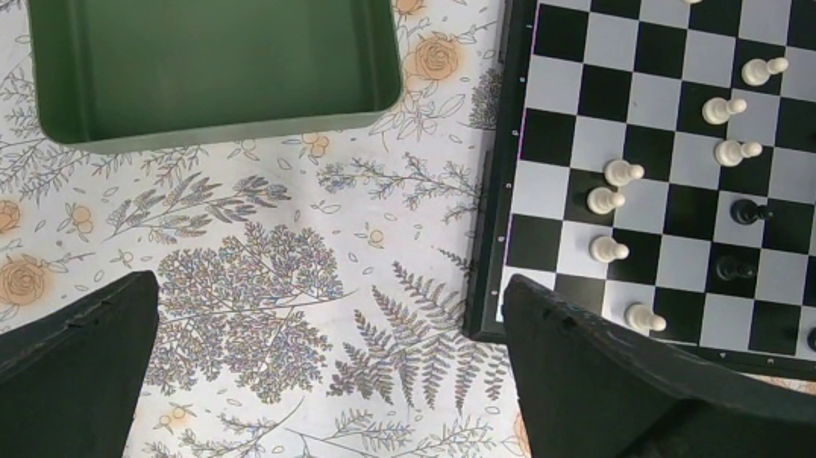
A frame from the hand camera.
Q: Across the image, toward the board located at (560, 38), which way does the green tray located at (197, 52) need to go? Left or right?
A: Right
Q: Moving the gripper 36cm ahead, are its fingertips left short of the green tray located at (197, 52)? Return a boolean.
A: False
